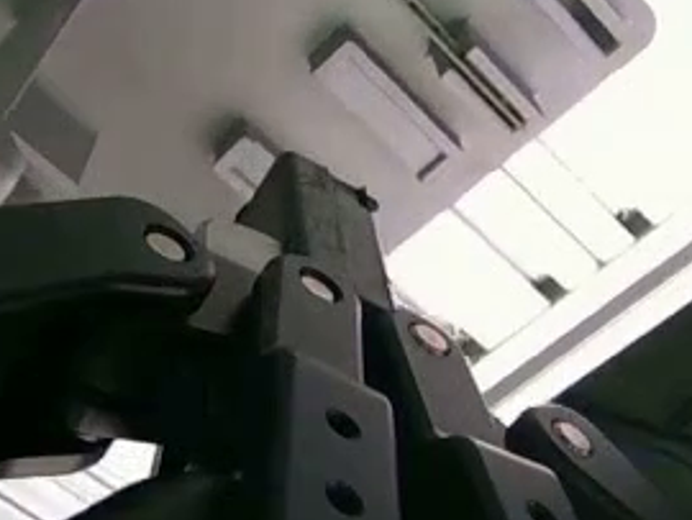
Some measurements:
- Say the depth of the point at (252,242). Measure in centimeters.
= 13.9
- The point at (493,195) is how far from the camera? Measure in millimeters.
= 377
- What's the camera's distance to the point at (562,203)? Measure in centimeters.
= 38.1
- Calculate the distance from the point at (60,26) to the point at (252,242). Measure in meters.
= 0.162
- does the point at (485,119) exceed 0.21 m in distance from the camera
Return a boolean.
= True
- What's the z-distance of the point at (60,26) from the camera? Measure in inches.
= 10.8
